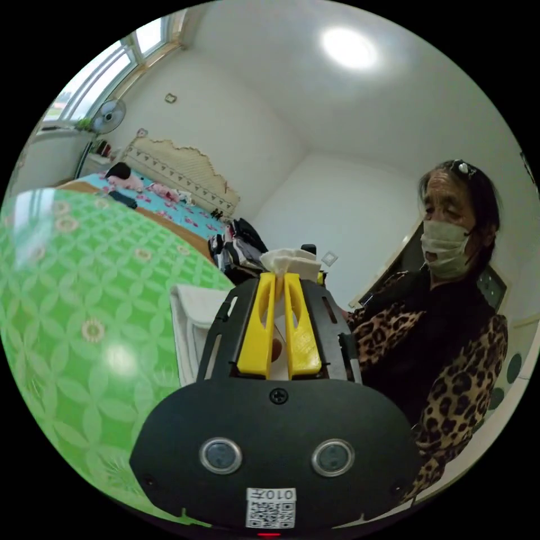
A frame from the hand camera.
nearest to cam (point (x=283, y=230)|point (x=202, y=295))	point (x=202, y=295)
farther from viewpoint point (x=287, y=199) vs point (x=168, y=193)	point (x=287, y=199)
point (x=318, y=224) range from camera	2.12 metres
